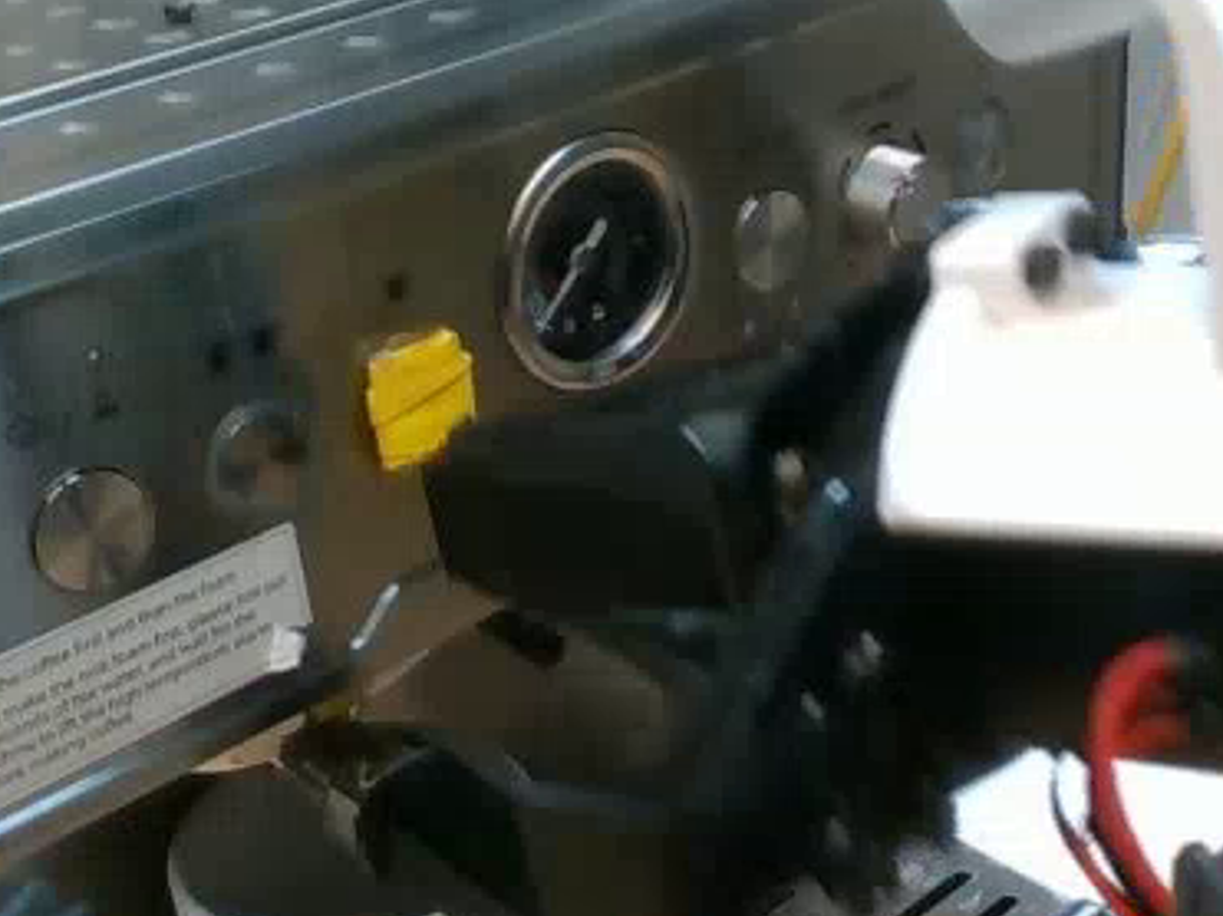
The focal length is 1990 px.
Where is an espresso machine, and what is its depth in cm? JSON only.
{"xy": [24, 255], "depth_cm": 27.9}
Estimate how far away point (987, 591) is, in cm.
28.0
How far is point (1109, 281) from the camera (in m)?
0.27
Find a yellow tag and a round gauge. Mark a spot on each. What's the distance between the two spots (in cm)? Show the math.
Yellow tag: pixel (420, 377), depth ≈ 33.2 cm
Round gauge: pixel (598, 238), depth ≈ 35.0 cm
Difference across the image ≈ 4.0 cm
Depth difference = 35.0 − 33.2 = 1.8 cm
Straight-line distance = √(difference across the image² + depth difference²) = √(4.0² + 1.8²) = 4.4 cm
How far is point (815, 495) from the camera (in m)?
0.28
